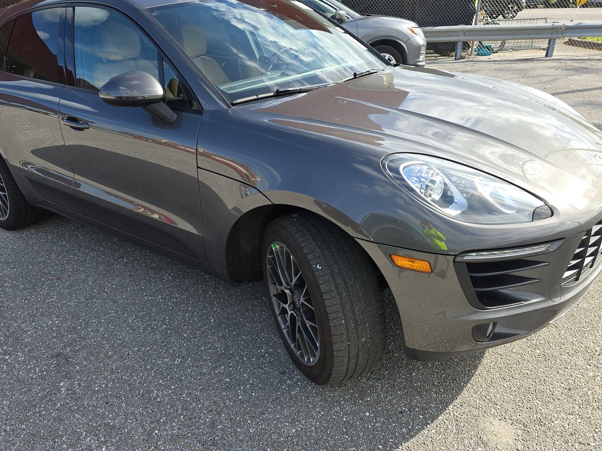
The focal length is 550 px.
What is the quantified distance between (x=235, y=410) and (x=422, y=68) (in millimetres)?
2453

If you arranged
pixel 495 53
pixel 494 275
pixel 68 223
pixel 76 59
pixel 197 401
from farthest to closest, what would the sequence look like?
pixel 495 53 → pixel 68 223 → pixel 76 59 → pixel 197 401 → pixel 494 275

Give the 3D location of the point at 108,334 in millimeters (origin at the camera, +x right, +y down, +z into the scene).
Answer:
(-1043, 590, 2895)

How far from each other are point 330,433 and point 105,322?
1.48 meters

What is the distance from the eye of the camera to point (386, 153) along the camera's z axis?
2.12 m

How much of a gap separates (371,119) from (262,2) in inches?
55.4

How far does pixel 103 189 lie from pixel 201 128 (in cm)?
92

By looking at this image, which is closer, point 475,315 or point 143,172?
point 475,315

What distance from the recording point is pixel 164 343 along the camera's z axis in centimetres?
281

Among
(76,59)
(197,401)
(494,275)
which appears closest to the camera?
(494,275)

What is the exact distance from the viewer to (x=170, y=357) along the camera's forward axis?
270 centimetres

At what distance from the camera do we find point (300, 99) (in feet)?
8.78

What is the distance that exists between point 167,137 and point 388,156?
1.13m

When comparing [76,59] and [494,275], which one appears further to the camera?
[76,59]

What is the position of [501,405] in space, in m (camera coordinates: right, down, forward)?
(0.84, 0.76, 2.33)

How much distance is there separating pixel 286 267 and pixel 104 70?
158cm

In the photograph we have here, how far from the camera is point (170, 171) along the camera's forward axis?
2671mm

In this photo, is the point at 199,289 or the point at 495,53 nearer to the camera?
the point at 199,289

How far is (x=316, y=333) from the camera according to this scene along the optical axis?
2380 mm

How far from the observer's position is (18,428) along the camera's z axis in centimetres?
226

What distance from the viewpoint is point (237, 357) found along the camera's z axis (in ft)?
8.80

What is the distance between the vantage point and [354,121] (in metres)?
2.40

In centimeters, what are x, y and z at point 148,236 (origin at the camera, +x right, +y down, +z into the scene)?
(-85, 6, 301)
